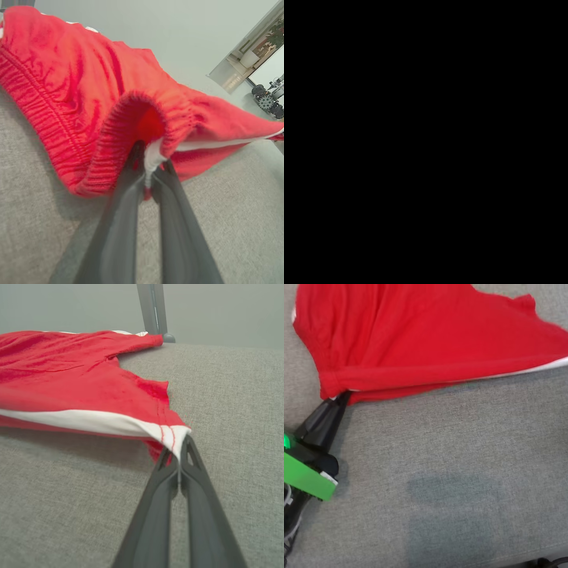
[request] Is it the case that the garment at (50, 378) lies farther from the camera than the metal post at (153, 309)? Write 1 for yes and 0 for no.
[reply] 0
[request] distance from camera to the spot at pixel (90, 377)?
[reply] 23.6 centimeters
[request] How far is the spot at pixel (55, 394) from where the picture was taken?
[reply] 21.7 centimeters
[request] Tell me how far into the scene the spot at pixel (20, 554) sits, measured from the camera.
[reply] 14.0 centimeters
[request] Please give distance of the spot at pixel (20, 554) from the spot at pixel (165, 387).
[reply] 18.0 centimeters
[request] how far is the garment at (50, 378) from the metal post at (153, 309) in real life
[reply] 46.6 centimeters
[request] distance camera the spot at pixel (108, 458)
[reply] 17.5 centimeters
